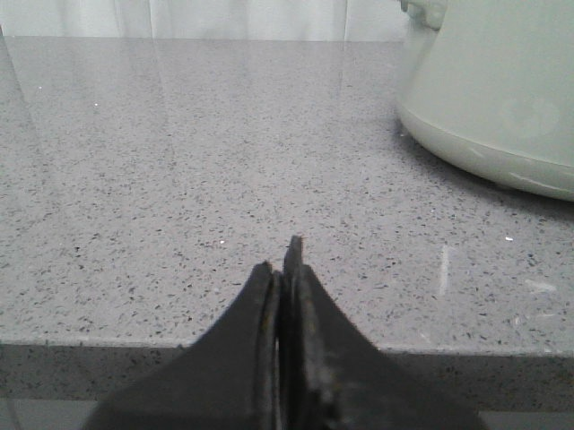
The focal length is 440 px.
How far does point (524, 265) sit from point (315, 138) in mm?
194

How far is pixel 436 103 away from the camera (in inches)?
11.25

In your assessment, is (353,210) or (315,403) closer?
(315,403)

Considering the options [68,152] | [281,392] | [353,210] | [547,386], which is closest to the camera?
[281,392]

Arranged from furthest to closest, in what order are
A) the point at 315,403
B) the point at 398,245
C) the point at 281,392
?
the point at 398,245
the point at 281,392
the point at 315,403

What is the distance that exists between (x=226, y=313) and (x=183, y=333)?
0.334ft

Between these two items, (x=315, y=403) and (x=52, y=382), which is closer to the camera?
(x=315, y=403)

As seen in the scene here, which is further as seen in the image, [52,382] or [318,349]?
[52,382]

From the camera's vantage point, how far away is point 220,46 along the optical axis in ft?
2.294

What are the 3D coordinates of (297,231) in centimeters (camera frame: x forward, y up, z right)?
(25.1, -2.1, 0.5)

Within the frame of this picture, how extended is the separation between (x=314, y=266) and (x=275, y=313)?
0.116m

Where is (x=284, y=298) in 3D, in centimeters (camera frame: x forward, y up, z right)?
(11.9, -2.8, -0.1)

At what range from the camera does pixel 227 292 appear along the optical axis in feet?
0.678

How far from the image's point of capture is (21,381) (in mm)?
187

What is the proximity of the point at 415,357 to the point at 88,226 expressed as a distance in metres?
0.189

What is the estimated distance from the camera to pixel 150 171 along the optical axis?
1.036 feet

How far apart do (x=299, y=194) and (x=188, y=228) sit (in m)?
0.076

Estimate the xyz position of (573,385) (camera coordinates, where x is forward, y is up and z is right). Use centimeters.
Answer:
(18.1, -7.8, 11.7)

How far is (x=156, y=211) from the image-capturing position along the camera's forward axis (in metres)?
0.268

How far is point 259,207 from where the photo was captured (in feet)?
0.895

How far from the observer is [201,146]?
0.354 meters

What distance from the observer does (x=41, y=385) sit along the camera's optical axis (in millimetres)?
188

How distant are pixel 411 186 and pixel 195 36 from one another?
0.569 m
